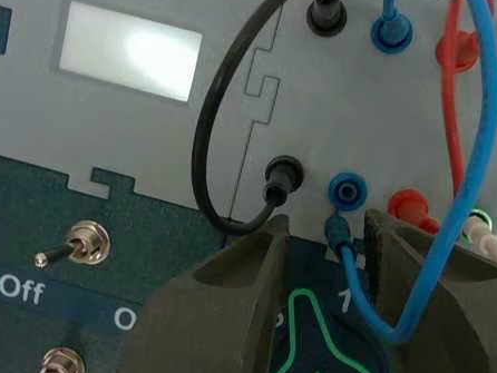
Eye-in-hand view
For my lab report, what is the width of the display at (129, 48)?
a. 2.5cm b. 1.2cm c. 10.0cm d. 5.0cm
a

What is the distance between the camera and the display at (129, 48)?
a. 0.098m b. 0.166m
b

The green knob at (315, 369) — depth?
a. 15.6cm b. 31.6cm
a

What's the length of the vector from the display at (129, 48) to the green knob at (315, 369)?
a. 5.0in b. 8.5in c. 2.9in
a

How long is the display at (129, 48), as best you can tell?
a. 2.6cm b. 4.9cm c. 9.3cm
b

